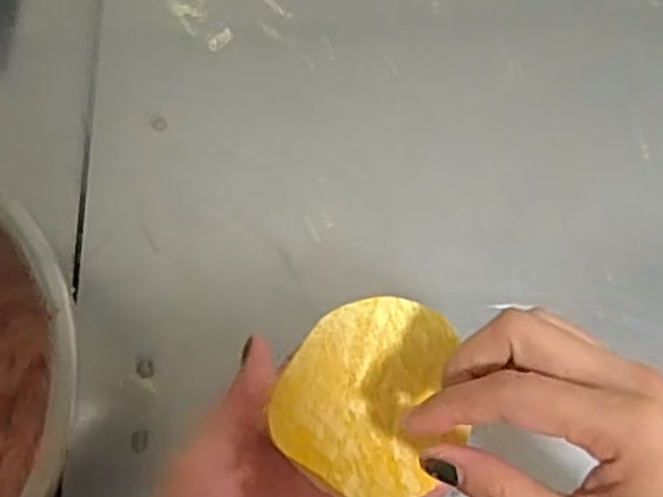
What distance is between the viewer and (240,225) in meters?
0.512

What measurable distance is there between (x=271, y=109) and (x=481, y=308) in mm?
207

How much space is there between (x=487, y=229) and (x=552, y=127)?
3.67 inches

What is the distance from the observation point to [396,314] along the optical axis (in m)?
0.323

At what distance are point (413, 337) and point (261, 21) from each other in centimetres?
33.0

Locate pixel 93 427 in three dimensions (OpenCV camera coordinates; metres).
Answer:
(-0.152, 0.113, 0.467)

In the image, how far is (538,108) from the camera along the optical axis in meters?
0.538

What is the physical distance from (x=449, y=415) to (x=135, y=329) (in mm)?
284

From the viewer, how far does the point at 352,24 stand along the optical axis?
55.6 centimetres

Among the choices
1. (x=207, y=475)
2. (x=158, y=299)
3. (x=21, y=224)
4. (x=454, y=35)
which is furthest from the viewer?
(x=454, y=35)

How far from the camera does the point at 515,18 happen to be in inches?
22.11

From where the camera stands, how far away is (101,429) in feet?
1.536

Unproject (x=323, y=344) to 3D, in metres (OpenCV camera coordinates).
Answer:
(-0.004, 0.041, 0.317)

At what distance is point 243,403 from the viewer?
0.974 feet

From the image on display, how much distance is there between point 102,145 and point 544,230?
321mm

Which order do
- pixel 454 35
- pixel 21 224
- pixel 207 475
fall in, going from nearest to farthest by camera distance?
pixel 207 475, pixel 21 224, pixel 454 35

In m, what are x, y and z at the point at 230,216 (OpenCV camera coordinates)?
(-0.072, -0.023, 0.512)

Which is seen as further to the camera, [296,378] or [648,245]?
[648,245]

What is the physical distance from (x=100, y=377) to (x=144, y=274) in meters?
0.074

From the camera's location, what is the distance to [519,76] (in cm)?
54.7

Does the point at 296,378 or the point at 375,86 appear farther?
the point at 375,86

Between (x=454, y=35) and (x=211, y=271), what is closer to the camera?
(x=211, y=271)

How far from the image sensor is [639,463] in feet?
0.767
